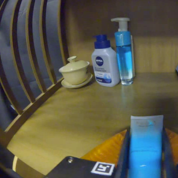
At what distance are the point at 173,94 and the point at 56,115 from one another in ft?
0.81

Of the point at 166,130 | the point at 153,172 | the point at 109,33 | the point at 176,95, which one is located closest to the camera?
the point at 153,172

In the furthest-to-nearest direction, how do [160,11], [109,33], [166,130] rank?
[109,33], [160,11], [166,130]

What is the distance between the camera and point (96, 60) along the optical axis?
279 mm

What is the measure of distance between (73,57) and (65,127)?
7.97 inches

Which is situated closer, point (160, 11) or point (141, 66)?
point (160, 11)

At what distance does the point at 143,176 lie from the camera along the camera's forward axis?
0.07 m

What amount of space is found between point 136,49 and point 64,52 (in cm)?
22.9

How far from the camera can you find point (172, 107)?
17.0 cm

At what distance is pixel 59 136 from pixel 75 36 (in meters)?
0.32

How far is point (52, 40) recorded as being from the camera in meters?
0.34

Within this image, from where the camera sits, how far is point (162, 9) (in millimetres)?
215

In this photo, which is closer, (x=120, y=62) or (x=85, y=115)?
(x=85, y=115)

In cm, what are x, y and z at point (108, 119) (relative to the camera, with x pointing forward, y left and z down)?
(19.6, -3.0, 5.7)

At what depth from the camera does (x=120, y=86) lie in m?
0.29

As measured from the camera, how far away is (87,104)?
254 millimetres

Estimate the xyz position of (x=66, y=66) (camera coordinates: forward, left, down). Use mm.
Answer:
(321, 63, -64)

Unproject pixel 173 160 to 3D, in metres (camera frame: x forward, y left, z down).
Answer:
(0.058, -0.052, 0.062)

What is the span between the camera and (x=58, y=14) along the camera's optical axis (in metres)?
0.32

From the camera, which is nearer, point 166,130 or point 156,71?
point 166,130

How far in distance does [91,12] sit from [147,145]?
384 mm

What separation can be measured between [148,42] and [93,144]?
1.001ft

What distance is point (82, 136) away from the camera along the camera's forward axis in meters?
0.18
